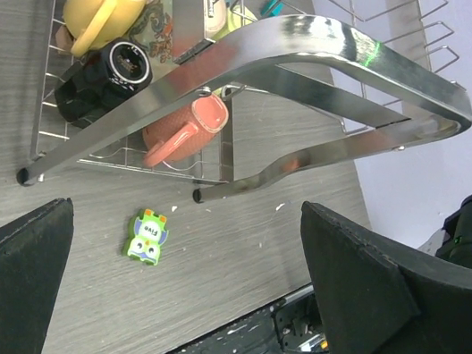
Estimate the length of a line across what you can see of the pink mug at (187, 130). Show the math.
Actual size ≈ 11.3 cm
Opposite edges: (147, 152), (226, 110)
Apparent size = √((226 - 147)² + (152 - 110)²) = 89 px
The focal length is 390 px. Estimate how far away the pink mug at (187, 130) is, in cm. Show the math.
Distance from the camera = focal length · actual size / apparent size = 390 · 11.3 / 89 = 49.5 cm
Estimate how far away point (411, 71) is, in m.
0.200
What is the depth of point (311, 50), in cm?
16.2
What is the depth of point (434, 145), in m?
0.795
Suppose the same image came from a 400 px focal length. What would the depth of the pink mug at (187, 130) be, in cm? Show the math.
Distance from the camera = focal length · actual size / apparent size = 400 · 11.3 / 89 = 50.8 cm
